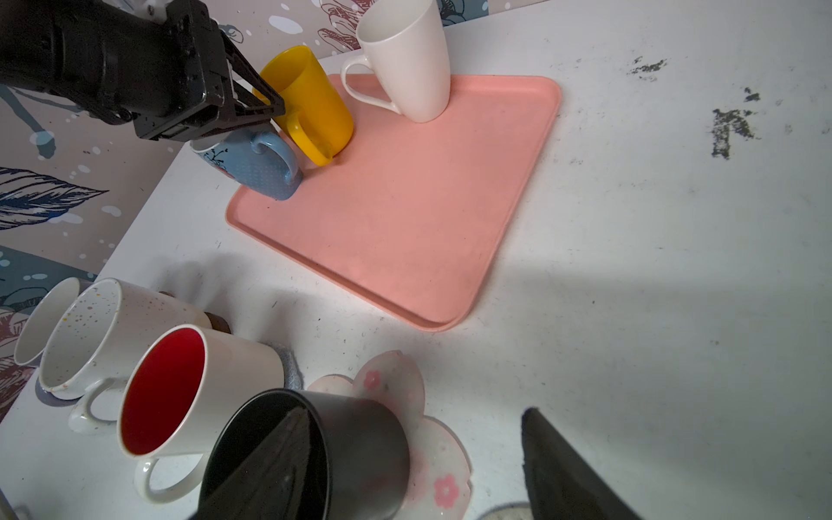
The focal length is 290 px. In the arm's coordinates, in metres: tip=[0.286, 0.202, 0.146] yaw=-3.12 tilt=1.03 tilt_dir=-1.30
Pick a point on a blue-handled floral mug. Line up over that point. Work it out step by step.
Blue-handled floral mug: at (249, 152)
Going straight down, the gripper lands at: (486, 428)
Error right in the image ≈ -0.210 m
Error up in the image ≈ 0.248 m
Image right, in the arm's axes = (cos(yaw), sin(yaw)) = (cos(-3.12), sin(-3.12)) = (-1.000, -0.022)
Image up, in the arm's axes = (-sin(yaw), cos(yaw)) = (0.022, -1.000)
Move = error right × image right + error up × image up = -0.210 × (-1.000, -0.022) + 0.248 × (0.022, -1.000) = (0.215, -0.243) m
Target = tip + move = (0.286, 0.202) + (0.215, -0.243) = (0.501, -0.041) m
Length of the move = √(0.215² + (-0.243)²) = 0.324 m
Lined up before moving (within 0.02 m)? 0.324 ≥ 0.02, so no
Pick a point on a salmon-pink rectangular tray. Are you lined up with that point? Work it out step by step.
Salmon-pink rectangular tray: at (394, 221)
Going straight down, the gripper lands at: (486, 428)
Error right in the image ≈ -0.071 m
Error up in the image ≈ 0.179 m
Image right, in the arm's axes = (cos(yaw), sin(yaw)) = (cos(-3.12), sin(-3.12)) = (-1.000, -0.022)
Image up, in the arm's axes = (-sin(yaw), cos(yaw)) = (0.022, -1.000)
Move = error right × image right + error up × image up = -0.071 × (-1.000, -0.022) + 0.179 × (0.022, -1.000) = (0.075, -0.177) m
Target = tip + move = (0.286, 0.202) + (0.075, -0.177) = (0.361, 0.025) m
Length of the move = √(0.075² + (-0.177)²) = 0.192 m
Lined up (within 0.02 m)? 0.192 ≥ 0.02, so no
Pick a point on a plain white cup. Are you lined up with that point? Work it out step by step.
Plain white cup: at (414, 71)
Going straight down, the gripper lands at: (486, 428)
Error right in the image ≈ -0.020 m
Error up in the image ≈ 0.287 m
Image right, in the arm's axes = (cos(yaw), sin(yaw)) = (cos(-3.12), sin(-3.12)) = (-1.000, -0.022)
Image up, in the arm's axes = (-sin(yaw), cos(yaw)) = (0.022, -1.000)
Move = error right × image right + error up × image up = -0.020 × (-1.000, -0.022) + 0.287 × (0.022, -1.000) = (0.026, -0.287) m
Target = tip + move = (0.286, 0.202) + (0.026, -0.287) = (0.312, -0.085) m
Length of the move = √(0.026² + (-0.287)²) = 0.288 m
Lined up (within 0.02 m)? 0.288 ≥ 0.02, so no
